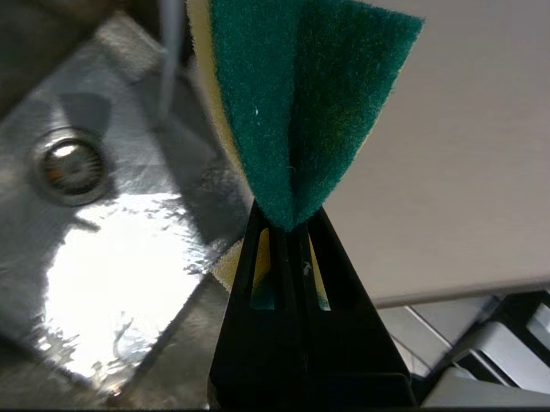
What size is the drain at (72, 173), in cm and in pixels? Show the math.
Actual size: about 11.4 cm
Opposite edges: (59, 129), (81, 204)
Size in the image = sqrt((81 - 59)^2 + (204 - 129)^2) = 78 px
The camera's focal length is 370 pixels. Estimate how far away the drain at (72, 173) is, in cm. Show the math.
Distance from the camera = focal length * actual size / size in the image = 370 * 11.4 / 78 = 54.1 cm
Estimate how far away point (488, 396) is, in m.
0.41
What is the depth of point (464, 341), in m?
0.52
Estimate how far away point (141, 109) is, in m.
0.59
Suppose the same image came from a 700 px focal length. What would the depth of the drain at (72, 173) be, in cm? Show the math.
Distance from the camera = focal length * actual size / size in the image = 700 * 11.4 / 78 = 102.3 cm
